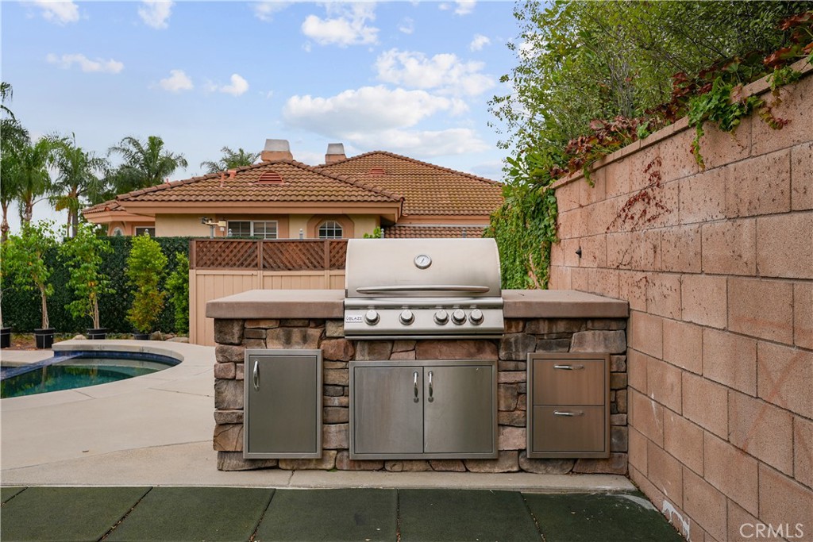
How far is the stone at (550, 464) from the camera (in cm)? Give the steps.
Endpoints: (519, 460), (572, 469)
Real size ≈ 29.1 cm
Size in the image = √((572 - 519)² + (469 - 460)²) = 54 px
Focal length ≈ 630 px
Distance from the camera = focal length × real size / size in the image = 630 × 29.1 / 54 = 339.5 cm
